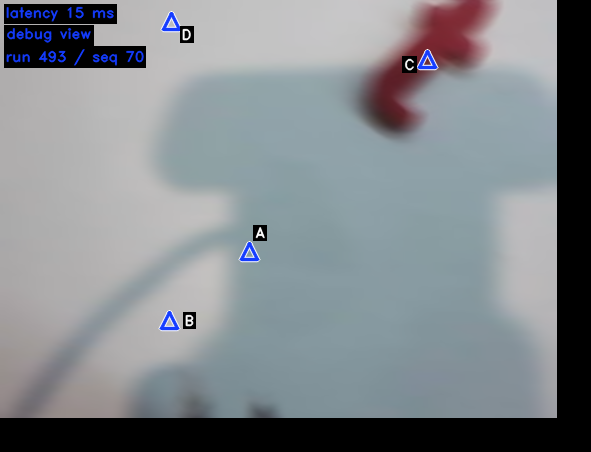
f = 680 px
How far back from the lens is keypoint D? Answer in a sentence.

The camera is 5.8 inches from keypoint D.

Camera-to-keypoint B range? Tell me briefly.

Approximately 5.7 inches.

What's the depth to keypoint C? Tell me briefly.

About 5.3 inches.

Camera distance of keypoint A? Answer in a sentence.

Keypoint A sits about 5.6 inches away.

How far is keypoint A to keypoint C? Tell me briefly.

Around 2.1 inches, point to point.

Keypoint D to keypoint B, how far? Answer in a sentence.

I get 2.5 inches.

